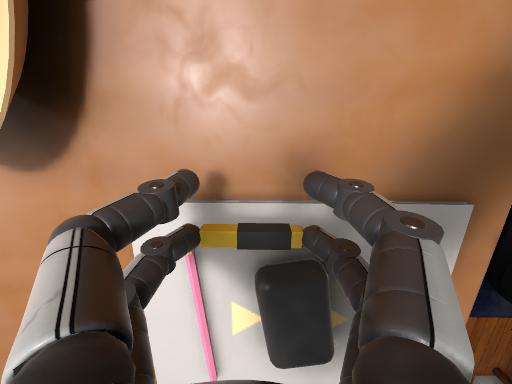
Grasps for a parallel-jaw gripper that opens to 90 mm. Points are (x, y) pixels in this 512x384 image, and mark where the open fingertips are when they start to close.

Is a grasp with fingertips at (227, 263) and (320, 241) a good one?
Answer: No

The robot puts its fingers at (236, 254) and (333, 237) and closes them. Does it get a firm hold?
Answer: No

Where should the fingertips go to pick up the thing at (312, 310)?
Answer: [[250, 311], [338, 298]]

